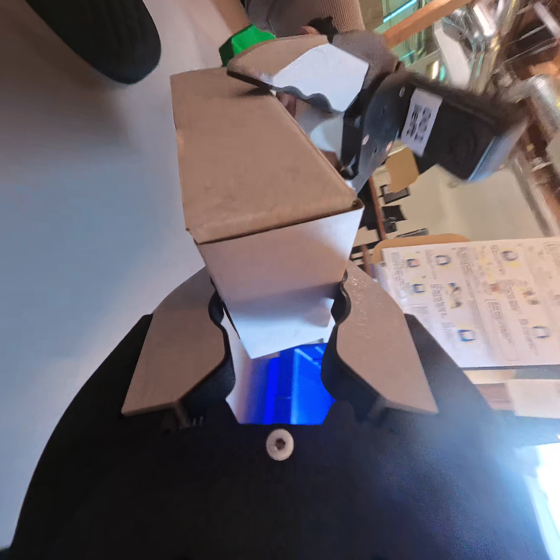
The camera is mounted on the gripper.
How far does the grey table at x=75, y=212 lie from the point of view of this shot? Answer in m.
0.171
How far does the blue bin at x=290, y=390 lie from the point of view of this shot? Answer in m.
0.289
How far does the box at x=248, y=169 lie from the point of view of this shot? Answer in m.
0.080
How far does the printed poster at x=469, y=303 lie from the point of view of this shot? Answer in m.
0.520
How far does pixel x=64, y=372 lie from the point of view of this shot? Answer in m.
0.147
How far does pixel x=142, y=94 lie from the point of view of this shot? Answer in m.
0.245
